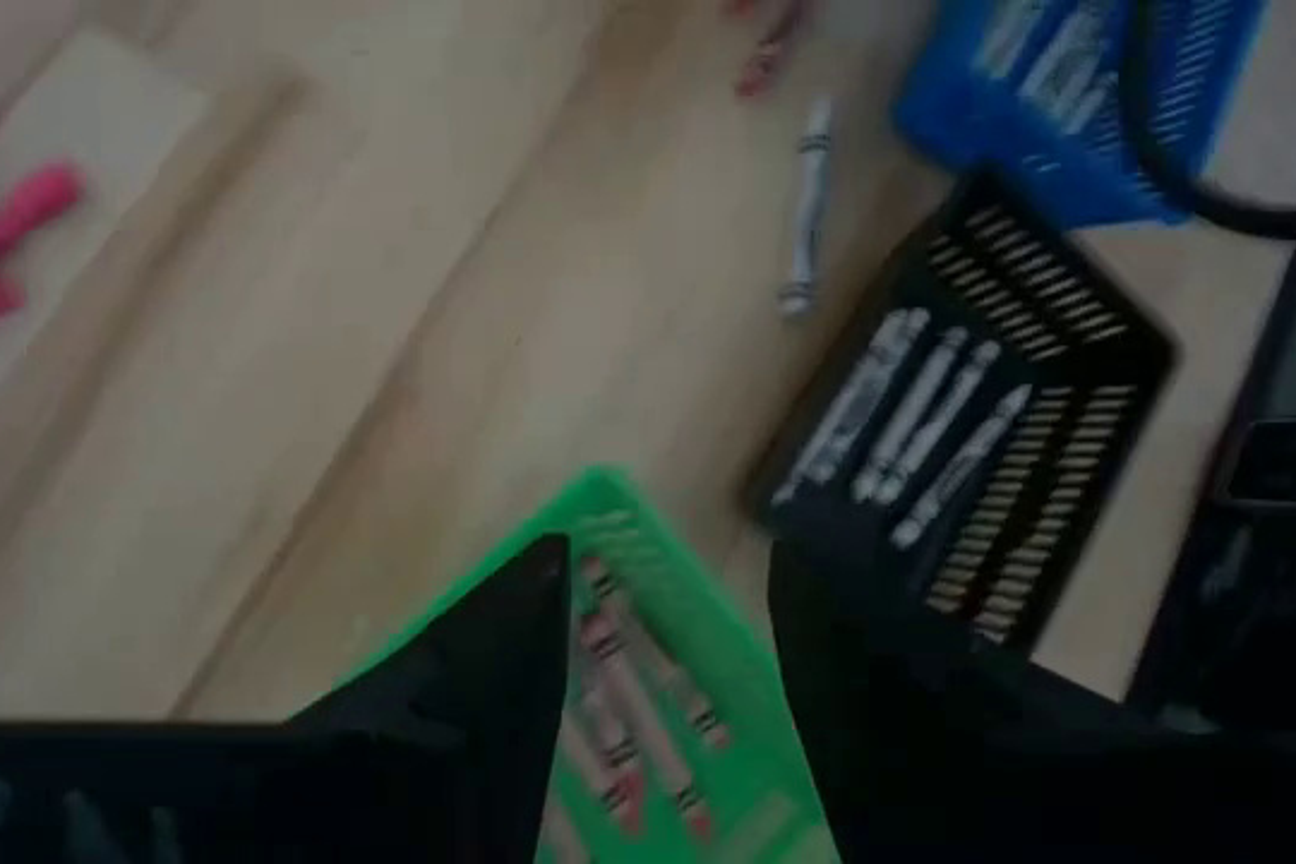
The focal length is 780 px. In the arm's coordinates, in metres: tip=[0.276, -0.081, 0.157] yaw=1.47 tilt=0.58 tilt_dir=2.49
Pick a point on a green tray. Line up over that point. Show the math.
Green tray: pixel (752, 778)
Where the gripper would land: (478, 560)
Offset right in the picture ≈ 0.099 m
Offset up in the picture ≈ -0.079 m
Picture right, in the arm's axes = (cos(yaw), sin(yaw)) = (cos(1.47), sin(1.47)) = (0.101, 0.995)
Picture up, in the arm's axes = (-sin(yaw), cos(yaw)) = (-0.995, 0.101)
Move = offset right × picture right + offset up × picture up = 0.099 × (0.101, 0.995) + (-0.079) × (-0.995, 0.101) = (0.089, 0.091) m
New position = tip + move = (0.276, -0.081) + (0.089, 0.091) = (0.365, 0.010) m
Length of the move = √(0.089² + 0.091²) = 0.127 m
Lined up before the move (within 0.02 m)? 0.127 ≥ 0.02, so no
